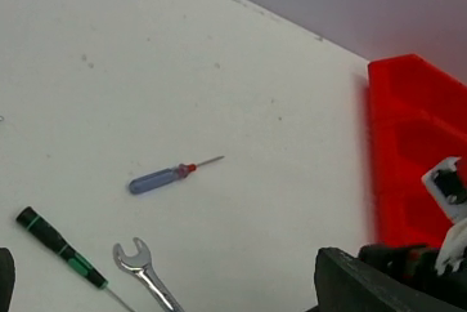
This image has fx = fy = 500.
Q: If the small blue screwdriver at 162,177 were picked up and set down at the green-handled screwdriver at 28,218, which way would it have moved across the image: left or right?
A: left
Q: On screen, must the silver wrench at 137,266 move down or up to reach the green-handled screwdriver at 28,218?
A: up
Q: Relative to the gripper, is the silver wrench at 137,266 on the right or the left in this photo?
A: left
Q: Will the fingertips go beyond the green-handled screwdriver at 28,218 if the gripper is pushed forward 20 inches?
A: yes
